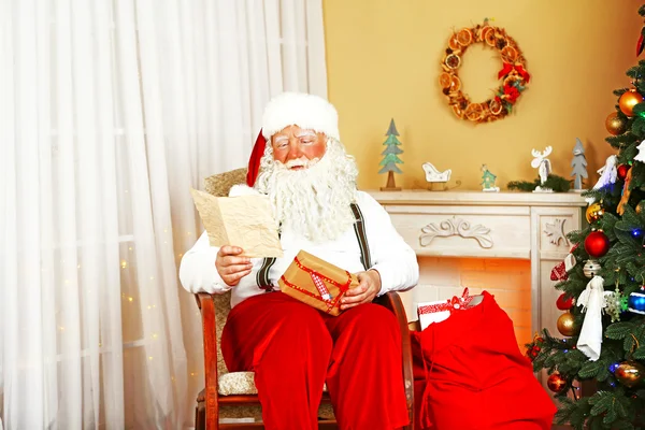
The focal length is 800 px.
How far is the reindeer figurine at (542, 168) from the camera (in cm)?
375.4
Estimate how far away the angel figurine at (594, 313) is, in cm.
286.7
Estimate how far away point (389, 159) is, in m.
4.105
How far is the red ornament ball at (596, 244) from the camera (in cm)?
292.2
